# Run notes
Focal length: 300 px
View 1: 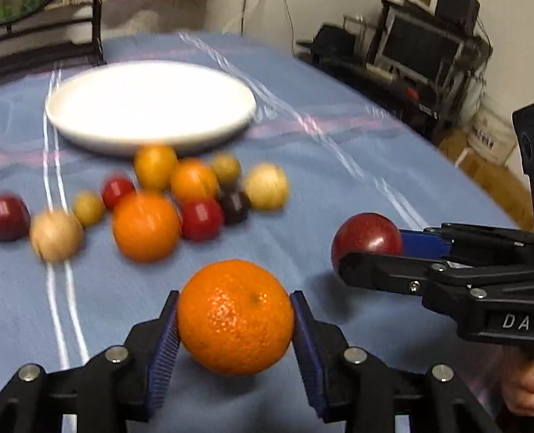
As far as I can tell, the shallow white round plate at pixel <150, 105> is 35.0 cm from the camera.
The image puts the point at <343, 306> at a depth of 19.8 cm.
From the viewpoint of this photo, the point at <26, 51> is 35.5 cm away.
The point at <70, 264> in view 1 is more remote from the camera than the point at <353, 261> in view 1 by 3.1 cm.
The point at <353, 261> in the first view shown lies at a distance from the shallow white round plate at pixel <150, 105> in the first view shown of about 32.7 cm.
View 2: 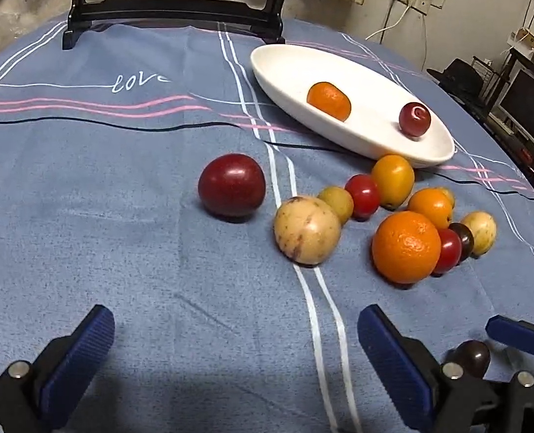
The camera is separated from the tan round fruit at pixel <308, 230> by 16.1 cm.
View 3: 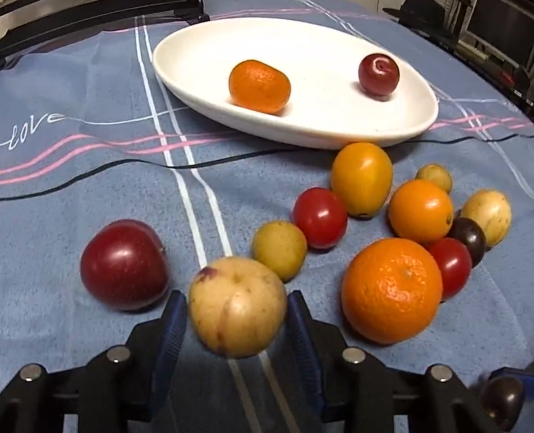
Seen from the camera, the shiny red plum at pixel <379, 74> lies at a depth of 23.7 cm.
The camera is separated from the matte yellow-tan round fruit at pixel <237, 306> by 10.4 cm.
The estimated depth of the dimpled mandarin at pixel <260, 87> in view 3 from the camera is 18.8 cm.
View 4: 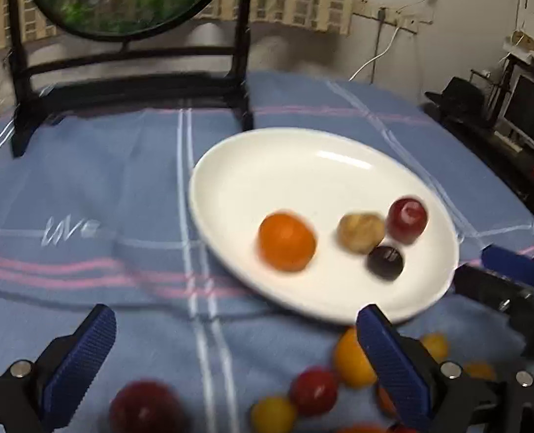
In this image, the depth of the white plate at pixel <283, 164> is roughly 33.5 cm.
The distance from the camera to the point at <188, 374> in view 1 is 14.3 cm.
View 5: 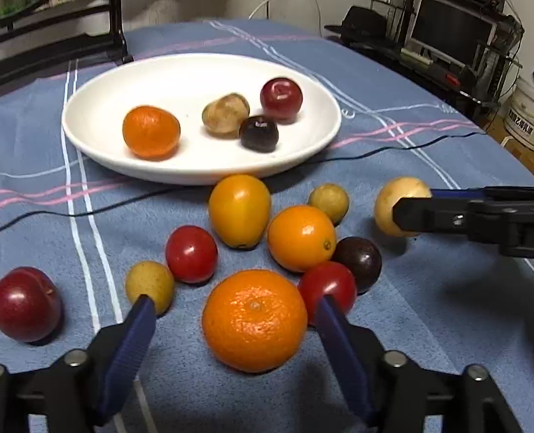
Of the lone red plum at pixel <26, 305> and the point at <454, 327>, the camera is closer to the lone red plum at pixel <26, 305>.
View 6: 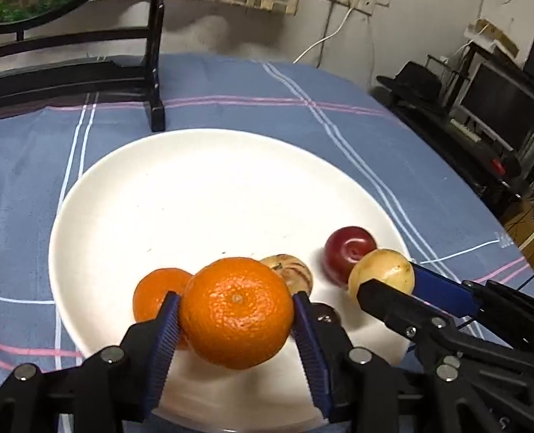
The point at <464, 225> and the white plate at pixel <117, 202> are 38.0 cm apart.
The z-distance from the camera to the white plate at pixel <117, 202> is 20.7 cm.
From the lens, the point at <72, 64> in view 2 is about 27.7 cm away.
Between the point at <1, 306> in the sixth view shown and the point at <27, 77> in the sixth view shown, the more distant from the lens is the point at <27, 77> in the sixth view shown.
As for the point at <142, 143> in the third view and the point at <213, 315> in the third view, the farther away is the point at <142, 143> in the third view.
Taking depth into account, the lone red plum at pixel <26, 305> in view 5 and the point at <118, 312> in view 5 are 5.1 cm apart.
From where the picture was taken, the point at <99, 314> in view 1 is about 15.3 cm away.
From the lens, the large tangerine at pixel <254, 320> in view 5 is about 11.3 cm away.
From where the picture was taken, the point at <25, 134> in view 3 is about 18.3 cm away.
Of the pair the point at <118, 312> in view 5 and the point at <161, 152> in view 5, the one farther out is the point at <161, 152> in view 5.
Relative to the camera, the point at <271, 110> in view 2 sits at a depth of 28.7 cm.
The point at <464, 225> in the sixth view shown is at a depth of 32.3 cm.
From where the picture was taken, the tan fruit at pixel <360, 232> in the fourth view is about 23.0 cm away.
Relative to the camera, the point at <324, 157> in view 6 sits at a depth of 34.0 cm.
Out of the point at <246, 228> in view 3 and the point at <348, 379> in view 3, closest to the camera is the point at <348, 379> in view 3.
